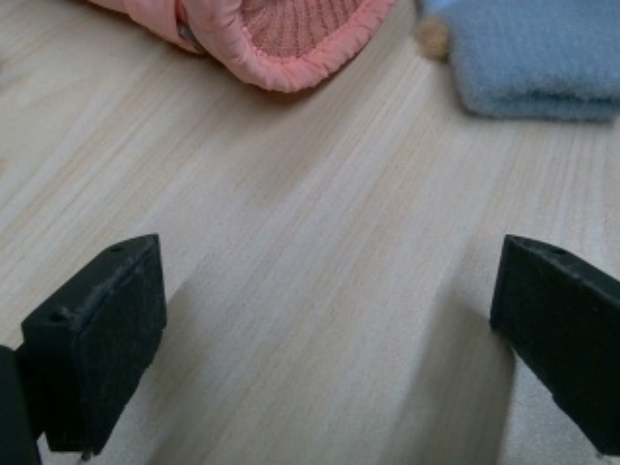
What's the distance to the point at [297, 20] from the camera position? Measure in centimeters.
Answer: Roughly 12.0 cm from the viewpoint.
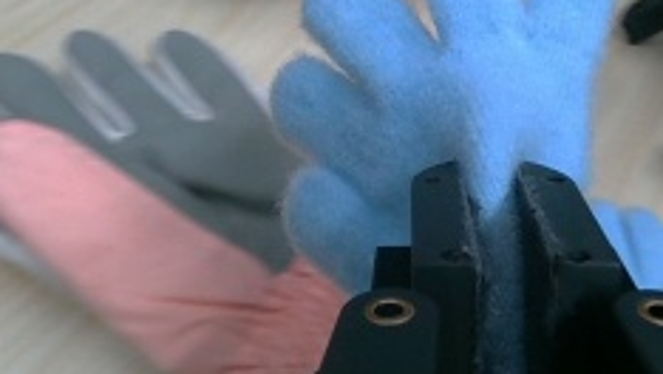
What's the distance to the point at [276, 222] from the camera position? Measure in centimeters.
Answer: Roughly 20.5 cm from the viewpoint.
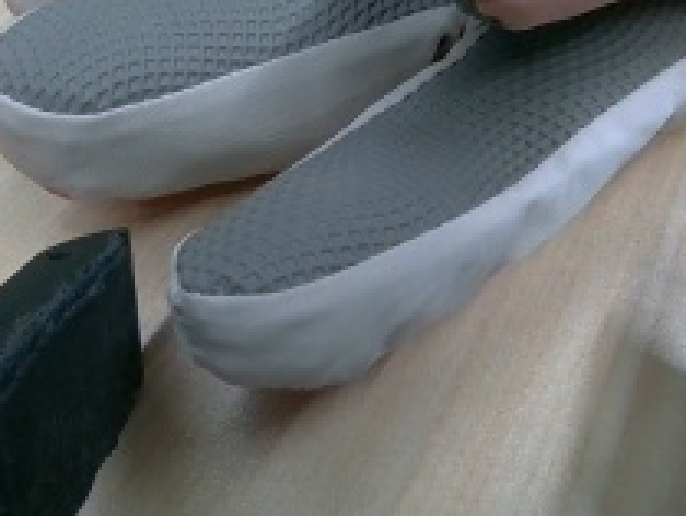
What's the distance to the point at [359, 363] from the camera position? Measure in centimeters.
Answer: Roughly 9.6 cm from the viewpoint.
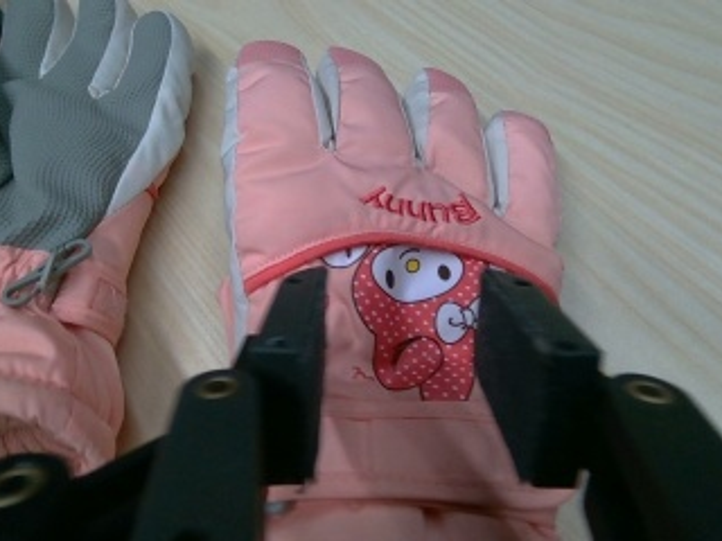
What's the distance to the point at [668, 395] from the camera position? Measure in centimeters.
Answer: Roughly 6.7 cm from the viewpoint.
